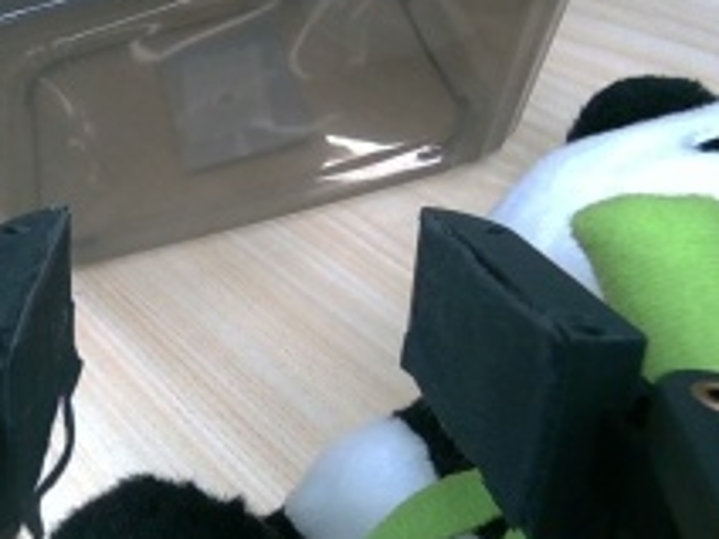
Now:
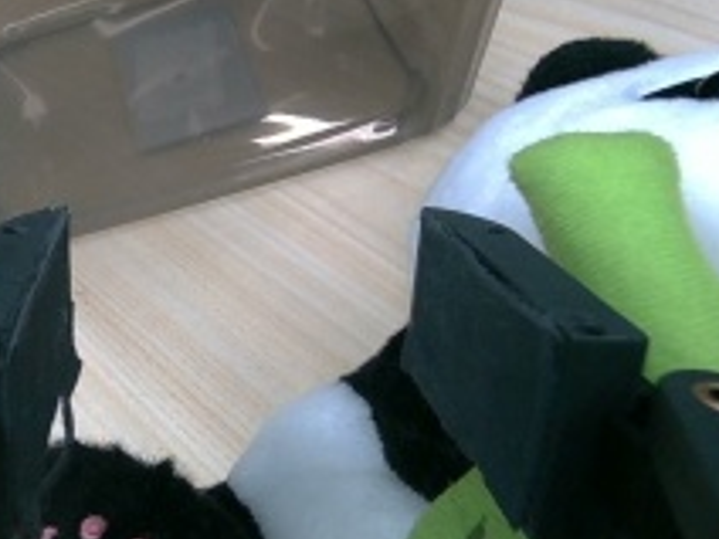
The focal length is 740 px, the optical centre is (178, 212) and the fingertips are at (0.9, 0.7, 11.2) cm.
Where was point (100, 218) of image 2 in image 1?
[147, 237]
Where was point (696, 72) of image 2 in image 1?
out of view
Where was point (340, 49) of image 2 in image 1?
[388, 74]
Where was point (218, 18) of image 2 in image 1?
[266, 41]
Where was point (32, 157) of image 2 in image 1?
[80, 175]
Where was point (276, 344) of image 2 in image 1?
[322, 367]
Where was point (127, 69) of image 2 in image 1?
[174, 89]
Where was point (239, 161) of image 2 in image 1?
[285, 183]
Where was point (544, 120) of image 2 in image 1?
[600, 167]
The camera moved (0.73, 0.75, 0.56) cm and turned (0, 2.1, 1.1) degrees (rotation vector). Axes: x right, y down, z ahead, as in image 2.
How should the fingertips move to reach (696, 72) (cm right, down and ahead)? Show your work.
Match in image 1: out of view, so can't triangulate
Depth by eye ≈ 14.6 cm
Right of the camera = (x − centre x) × depth ÷ focal length = (696 − 178) × 14.6 ÷ 740 = 10.2 cm
Down from the camera = (y − centre y) × depth ÷ focal length = (72 − 212) × 14.6 ÷ 740 = -2.8 cm
From the fingertips = (right, down, depth) − fingertips = (10.2, -2.8, 14.6) − (0.9, 0.7, 11.2) = (9.3, -3.5, 3.4) cm
Would the fingertips close on that exact spot? no
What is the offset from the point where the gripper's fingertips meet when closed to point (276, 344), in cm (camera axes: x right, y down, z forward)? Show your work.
Match in image 1: (322, 367)
Lens distortion: small
Without the rotation = (322, 367) rotated by (0, -2.1, -1.1) degrees = (297, 363)
Disparity in x = 297 − 276 = 21 px
Pixels from centre = 297 − 178 = 119 px
Depth = (focal length × move right − pixels from centre × move ahead) ÷ disparity = (740 × 0.73 − 119 × 0.56) ÷ 21 = (540.2 − 66.64) ÷ 21 = 473.56 ÷ 21 = 22.6 cm
Right of the camera = (x − centre x) × depth ÷ focal length = (276 − 178) × 22.6 ÷ 740 = 3.0 cm
Down from the camera = (y − centre y) × depth ÷ focal length = (344 − 212) × 22.6 ÷ 740 = 4.0 cm
From the fingertips = (right, down, depth) − fingertips = (3.0, 4.0, 22.6) − (0.9, 0.7, 11.2) = (2.1, 3.3, 11.4) cm
Would the fingertips close on that exact spot? no
